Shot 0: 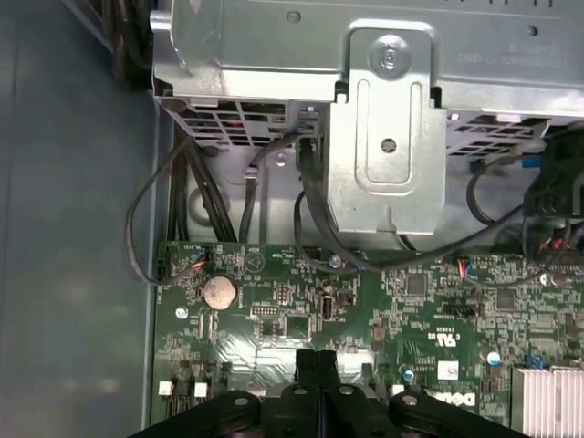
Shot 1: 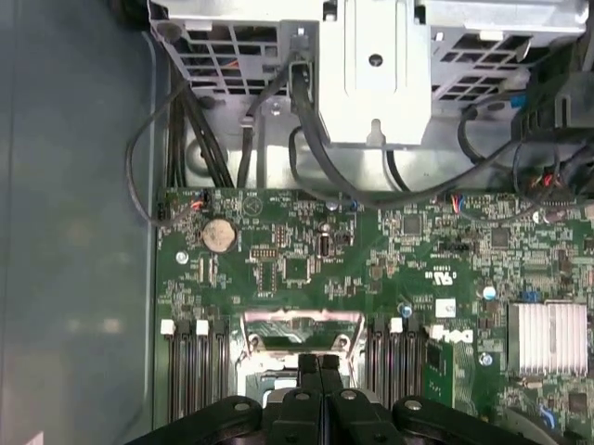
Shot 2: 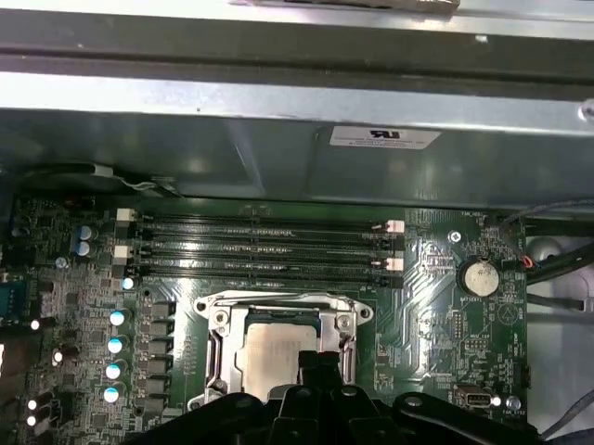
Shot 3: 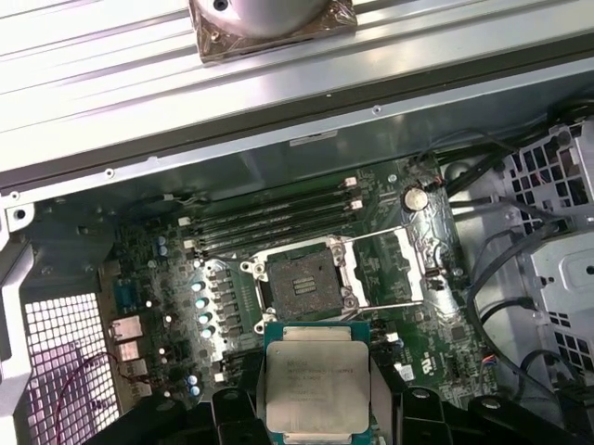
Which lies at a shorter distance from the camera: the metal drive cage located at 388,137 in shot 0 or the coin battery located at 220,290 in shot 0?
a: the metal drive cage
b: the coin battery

a: the metal drive cage

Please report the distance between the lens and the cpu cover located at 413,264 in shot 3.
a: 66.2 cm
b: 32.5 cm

b: 32.5 cm

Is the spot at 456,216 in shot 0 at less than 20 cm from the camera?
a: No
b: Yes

a: No

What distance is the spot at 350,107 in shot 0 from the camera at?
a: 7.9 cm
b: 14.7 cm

b: 14.7 cm

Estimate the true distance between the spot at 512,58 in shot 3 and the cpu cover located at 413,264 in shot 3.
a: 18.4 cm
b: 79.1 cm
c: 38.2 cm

a: 18.4 cm

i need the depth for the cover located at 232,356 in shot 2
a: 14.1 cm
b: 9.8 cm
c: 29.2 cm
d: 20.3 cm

d: 20.3 cm

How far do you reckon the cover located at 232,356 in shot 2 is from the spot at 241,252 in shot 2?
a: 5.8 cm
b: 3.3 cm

a: 5.8 cm

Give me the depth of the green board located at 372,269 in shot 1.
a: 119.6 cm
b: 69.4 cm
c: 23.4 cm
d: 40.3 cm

c: 23.4 cm

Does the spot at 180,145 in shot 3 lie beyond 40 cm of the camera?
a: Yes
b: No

b: No

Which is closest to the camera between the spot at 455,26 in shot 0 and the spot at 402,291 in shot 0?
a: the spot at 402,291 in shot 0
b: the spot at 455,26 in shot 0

b: the spot at 455,26 in shot 0

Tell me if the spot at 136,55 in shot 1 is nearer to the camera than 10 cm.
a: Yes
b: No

b: No

